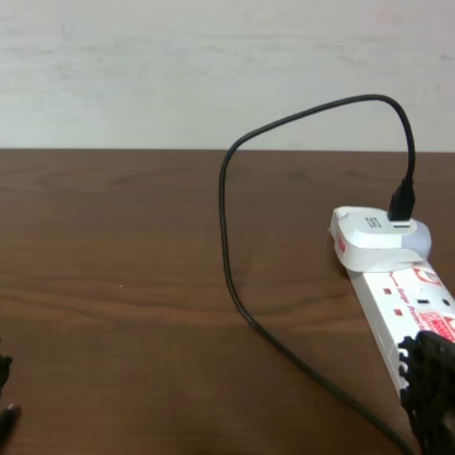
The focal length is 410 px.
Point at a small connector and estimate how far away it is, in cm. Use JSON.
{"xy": [403, 200], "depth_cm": 32.9}
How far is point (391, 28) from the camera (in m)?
0.507
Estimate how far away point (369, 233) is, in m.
0.323
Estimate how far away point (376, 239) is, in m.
0.320
